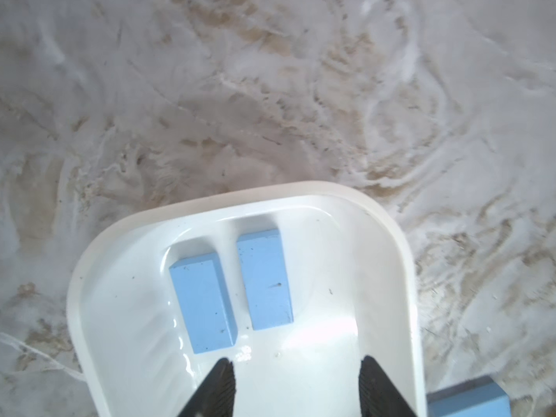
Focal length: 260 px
What's the as-the-crow-flies distance from the spot at pixel (x=113, y=215) to the spot at pixel (x=16, y=365)? Use cm.
approx. 13.1 cm
What distance separates the spot at pixel (x=64, y=148) from the spot at pixel (x=446, y=416)? Use cm.
approx. 32.9 cm
Distance from the spot at pixel (x=245, y=326) to the spot at pixel (x=542, y=333)? Use cm.
approx. 24.6 cm
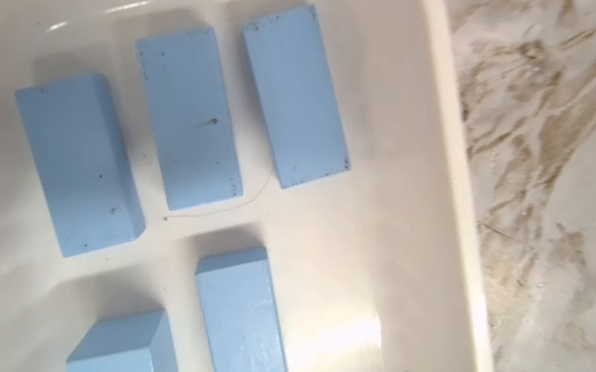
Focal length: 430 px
What's the as-the-crow-flies distance from the spot at pixel (x=487, y=86) to the spot at pixel (x=213, y=215)? Use cm.
approx. 12.8 cm
What distance separates the spot at pixel (x=226, y=297) from the spot at pixel (x=36, y=210)? Use cm.
approx. 8.2 cm
Distance from the spot at pixel (x=245, y=199) to the spot at pixel (x=450, y=111)? Use cm.
approx. 9.2 cm
